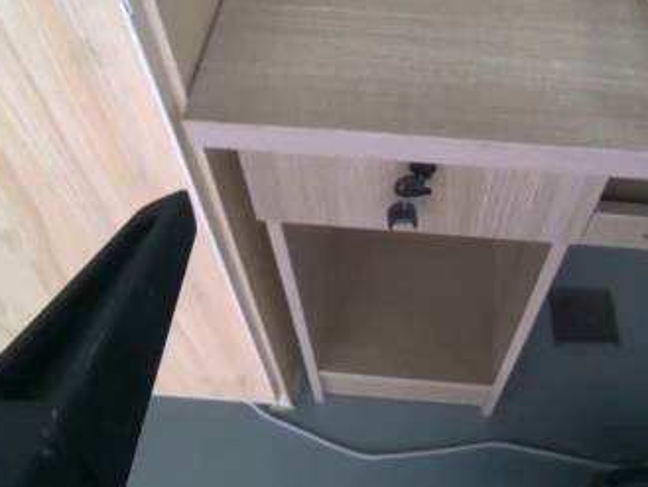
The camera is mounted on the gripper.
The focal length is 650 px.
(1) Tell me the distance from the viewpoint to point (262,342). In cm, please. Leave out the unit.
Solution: 85.7
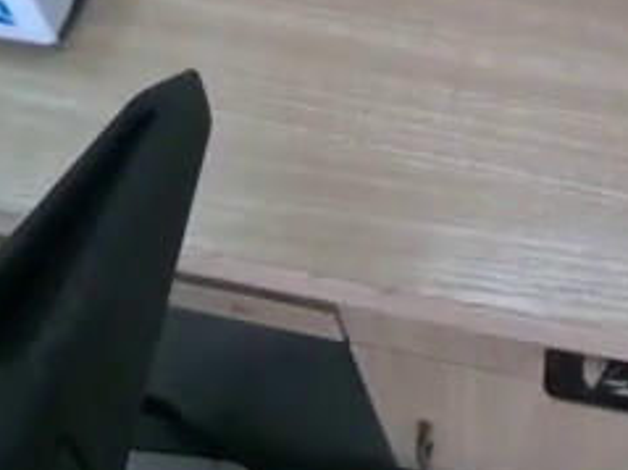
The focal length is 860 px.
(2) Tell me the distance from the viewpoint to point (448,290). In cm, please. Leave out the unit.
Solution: 36.2
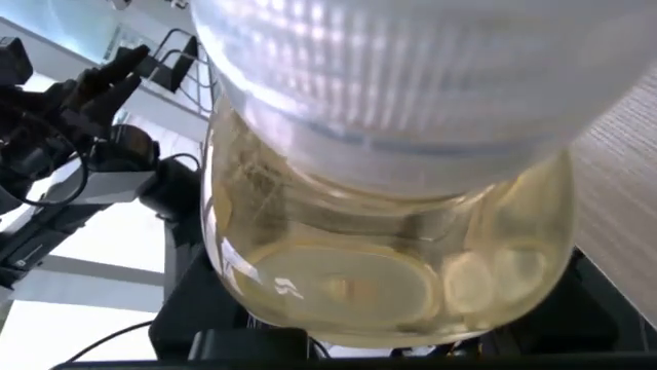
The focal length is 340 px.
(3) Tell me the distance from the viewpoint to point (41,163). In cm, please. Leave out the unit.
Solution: 40.7
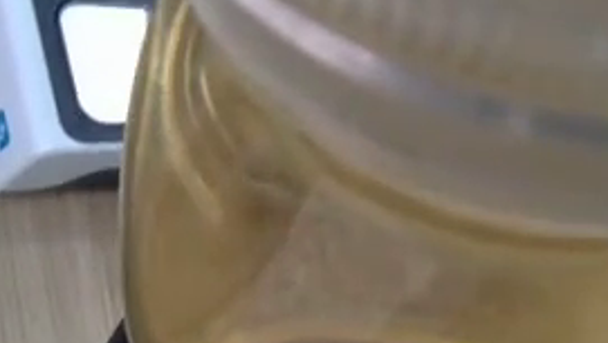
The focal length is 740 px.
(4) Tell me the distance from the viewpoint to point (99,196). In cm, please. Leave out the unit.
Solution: 41.2
